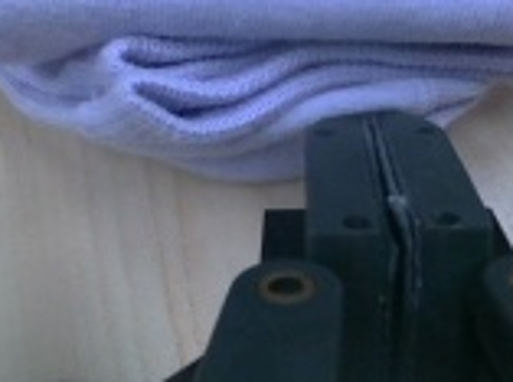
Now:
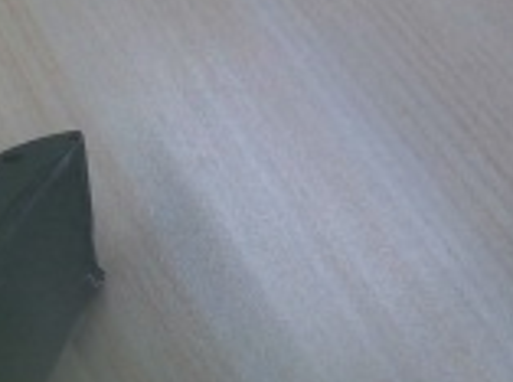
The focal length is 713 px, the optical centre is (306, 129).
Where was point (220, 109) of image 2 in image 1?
out of view
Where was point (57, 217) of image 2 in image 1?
on the gripper
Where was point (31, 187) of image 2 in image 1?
on the gripper
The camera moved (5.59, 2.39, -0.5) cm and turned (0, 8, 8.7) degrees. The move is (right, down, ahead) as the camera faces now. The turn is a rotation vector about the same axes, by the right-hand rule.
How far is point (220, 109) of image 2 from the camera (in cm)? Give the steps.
Same point in image 1: out of view, so can't triangulate
Estimated depth ~ 11.5 cm
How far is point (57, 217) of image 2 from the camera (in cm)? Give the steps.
Same point in image 1: it moves with the camera, so can't triangulate
Estimated depth ~ 7.7 cm
